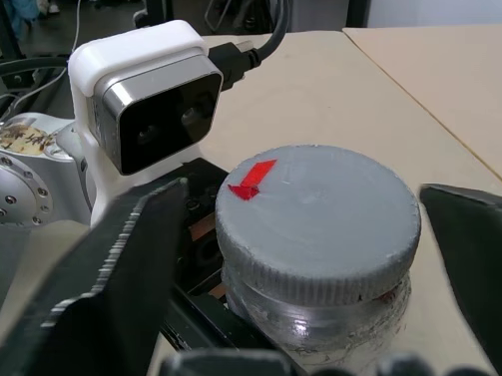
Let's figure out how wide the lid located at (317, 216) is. 4.6cm
